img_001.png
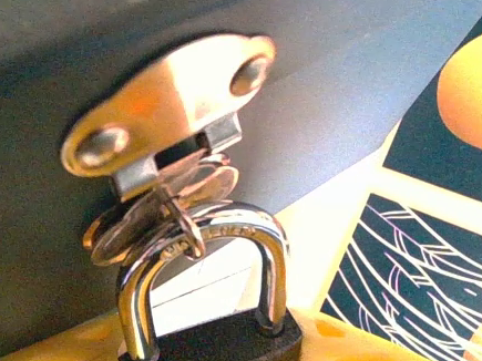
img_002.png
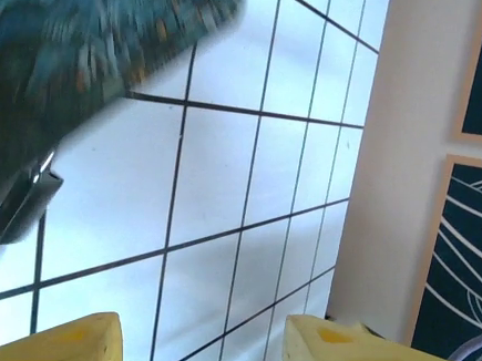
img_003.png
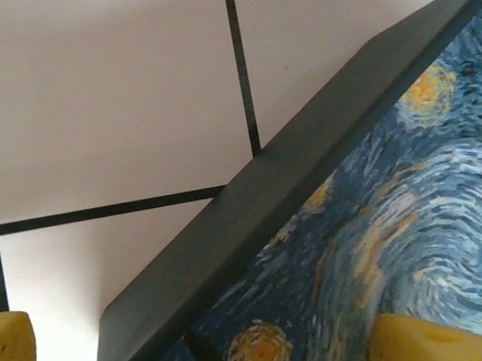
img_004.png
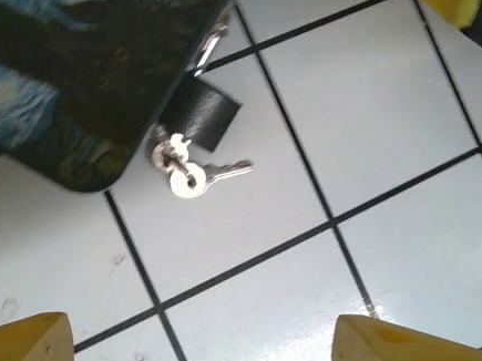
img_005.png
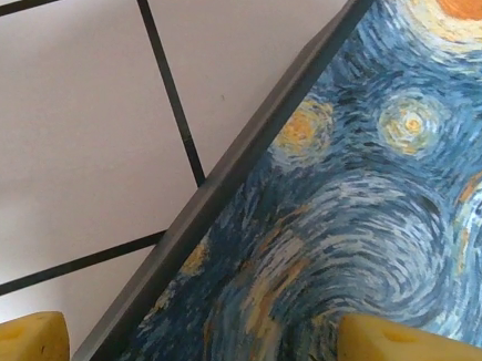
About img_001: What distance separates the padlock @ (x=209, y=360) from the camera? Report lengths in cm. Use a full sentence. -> Seen from the camera, the padlock @ (x=209, y=360) lies at a depth of 7 cm.
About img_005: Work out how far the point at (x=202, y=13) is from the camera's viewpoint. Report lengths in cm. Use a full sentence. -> The distance between the camera and the point at (x=202, y=13) comes out to 17 cm.
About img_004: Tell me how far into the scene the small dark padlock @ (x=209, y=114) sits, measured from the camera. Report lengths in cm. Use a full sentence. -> Looking through the camera, the small dark padlock @ (x=209, y=114) is about 22 cm away.
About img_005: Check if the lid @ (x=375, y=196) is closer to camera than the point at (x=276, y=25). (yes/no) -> yes
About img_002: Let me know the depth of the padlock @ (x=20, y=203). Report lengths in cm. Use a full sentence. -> From where the picture was taken, the padlock @ (x=20, y=203) is about 19 cm away.
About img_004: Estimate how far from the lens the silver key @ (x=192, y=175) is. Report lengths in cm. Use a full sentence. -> From the lens, the silver key @ (x=192, y=175) is about 22 cm away.
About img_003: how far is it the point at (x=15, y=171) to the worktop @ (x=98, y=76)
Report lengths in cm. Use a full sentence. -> The straight-line distance between the point at (x=15, y=171) and the worktop @ (x=98, y=76) is 4 cm.
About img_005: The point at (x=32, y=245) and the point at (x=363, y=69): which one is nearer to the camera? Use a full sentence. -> Out of the point at (x=32, y=245) and the point at (x=363, y=69), closest to the camera is the point at (x=363, y=69).
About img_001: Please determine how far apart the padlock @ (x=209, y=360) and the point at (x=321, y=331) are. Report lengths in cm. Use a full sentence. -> The padlock @ (x=209, y=360) and the point at (x=321, y=331) sit about 2 cm from each other.
